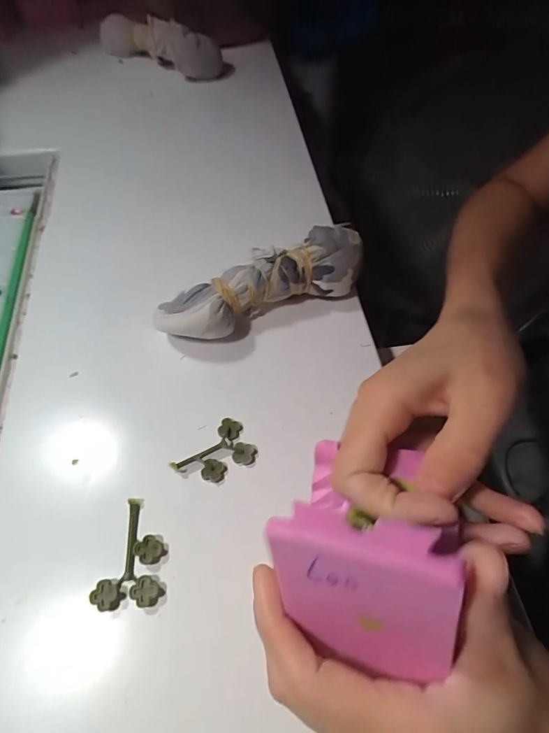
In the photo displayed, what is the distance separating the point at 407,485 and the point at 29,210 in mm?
376

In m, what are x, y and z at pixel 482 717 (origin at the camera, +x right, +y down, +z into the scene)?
(0.065, 0.110, 0.127)

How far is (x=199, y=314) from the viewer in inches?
10.39

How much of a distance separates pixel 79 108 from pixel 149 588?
2.092 ft

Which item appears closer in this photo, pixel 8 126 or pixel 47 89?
pixel 47 89

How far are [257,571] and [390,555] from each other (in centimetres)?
7.0

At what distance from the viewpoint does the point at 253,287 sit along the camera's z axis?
27.7 centimetres

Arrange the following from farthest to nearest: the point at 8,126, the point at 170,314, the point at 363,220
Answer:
the point at 363,220
the point at 8,126
the point at 170,314

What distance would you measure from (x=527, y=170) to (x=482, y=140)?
94.0 cm

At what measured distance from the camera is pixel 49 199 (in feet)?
1.223

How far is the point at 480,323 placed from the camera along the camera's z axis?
179mm

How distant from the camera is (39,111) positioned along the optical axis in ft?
1.964

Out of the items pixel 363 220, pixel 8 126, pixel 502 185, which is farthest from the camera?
pixel 363 220

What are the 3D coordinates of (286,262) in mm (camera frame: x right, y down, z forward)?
(8, -72, 280)

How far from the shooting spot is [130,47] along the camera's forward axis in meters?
0.504

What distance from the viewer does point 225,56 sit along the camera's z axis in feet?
1.549

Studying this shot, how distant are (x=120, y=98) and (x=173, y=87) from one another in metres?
0.100

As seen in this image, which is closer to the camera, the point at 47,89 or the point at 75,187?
the point at 47,89

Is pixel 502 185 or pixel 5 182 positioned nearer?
pixel 502 185

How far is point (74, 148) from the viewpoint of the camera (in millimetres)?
644

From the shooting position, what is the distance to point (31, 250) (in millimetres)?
340

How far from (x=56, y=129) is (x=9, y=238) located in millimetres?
405

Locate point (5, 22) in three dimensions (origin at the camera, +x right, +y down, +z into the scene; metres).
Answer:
(-0.367, -0.469, 0.552)
